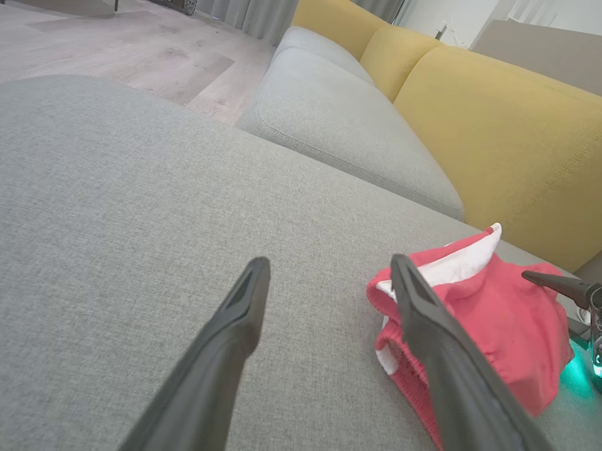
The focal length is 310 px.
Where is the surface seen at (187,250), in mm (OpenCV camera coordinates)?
(-78, 18, 219)

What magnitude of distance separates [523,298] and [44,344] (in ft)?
1.270

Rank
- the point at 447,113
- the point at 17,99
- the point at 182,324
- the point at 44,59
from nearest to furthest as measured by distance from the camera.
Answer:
the point at 182,324 < the point at 17,99 < the point at 447,113 < the point at 44,59

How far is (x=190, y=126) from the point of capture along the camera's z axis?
375 mm

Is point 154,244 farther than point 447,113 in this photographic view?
No

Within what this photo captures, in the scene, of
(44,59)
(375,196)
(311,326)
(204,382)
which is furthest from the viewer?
(44,59)

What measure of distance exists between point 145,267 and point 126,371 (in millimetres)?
65

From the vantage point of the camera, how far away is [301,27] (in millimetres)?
2547

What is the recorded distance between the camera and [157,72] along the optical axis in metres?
1.474

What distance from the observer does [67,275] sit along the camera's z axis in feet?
0.582

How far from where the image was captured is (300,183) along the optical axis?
14.01 inches

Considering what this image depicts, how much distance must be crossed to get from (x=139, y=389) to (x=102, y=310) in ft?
0.159

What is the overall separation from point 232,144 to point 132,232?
0.194m

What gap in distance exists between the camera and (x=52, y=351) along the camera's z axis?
0.149 m

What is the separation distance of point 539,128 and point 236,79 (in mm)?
1657

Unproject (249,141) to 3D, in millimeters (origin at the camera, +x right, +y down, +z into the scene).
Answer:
(-65, -108, 406)

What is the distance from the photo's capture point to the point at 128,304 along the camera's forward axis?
0.177 m

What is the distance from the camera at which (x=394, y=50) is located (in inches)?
70.50

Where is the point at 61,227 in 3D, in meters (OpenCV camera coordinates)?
(-0.148, 0.002, 0.199)

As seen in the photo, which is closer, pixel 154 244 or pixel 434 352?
pixel 434 352

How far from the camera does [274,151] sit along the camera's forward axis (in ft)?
1.346

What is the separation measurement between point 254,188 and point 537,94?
780 millimetres

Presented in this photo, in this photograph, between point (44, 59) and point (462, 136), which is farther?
point (44, 59)
